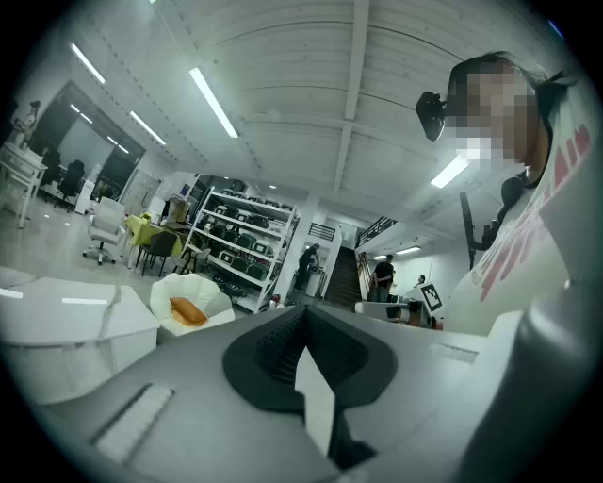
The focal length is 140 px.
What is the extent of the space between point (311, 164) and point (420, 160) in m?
1.82

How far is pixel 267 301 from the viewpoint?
249.7 cm

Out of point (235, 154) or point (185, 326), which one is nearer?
point (185, 326)

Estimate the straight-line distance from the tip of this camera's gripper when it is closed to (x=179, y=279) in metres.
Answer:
1.73

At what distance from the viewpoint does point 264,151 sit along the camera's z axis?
98.78 inches

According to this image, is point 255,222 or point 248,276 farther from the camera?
point 255,222

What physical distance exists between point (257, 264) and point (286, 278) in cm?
59.8

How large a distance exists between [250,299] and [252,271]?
1.864ft

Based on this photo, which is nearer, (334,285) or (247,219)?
(247,219)

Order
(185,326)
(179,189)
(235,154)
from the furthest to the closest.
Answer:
1. (179,189)
2. (235,154)
3. (185,326)

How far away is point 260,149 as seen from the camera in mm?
2475

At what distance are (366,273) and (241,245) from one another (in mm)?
4440

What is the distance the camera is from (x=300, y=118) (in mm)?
1623

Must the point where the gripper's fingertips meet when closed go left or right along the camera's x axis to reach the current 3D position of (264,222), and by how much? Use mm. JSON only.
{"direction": "left", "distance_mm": 704}

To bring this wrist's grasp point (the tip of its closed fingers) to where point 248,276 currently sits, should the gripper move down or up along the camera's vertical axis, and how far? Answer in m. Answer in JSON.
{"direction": "down", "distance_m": 0.578}

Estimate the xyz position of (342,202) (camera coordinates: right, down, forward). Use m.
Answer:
(0.827, -0.734, 2.878)

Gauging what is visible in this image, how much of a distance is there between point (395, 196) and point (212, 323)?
342.2 cm

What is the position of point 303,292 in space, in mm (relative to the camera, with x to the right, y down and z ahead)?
(27, 1701, 4187)

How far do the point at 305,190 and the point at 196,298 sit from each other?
275.3cm

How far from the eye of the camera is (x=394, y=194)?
7.975ft

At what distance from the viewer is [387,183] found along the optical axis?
7.318ft

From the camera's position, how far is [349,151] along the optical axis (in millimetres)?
1930

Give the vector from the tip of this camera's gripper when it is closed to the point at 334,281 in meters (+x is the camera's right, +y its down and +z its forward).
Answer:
(1.086, 1.462, 4.583)

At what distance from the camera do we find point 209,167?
3.55 m

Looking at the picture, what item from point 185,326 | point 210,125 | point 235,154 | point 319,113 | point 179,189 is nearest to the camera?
point 185,326

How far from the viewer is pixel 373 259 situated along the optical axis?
537.2 centimetres

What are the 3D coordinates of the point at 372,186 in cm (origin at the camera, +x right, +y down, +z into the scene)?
(132.4, -97.2, 247.0)
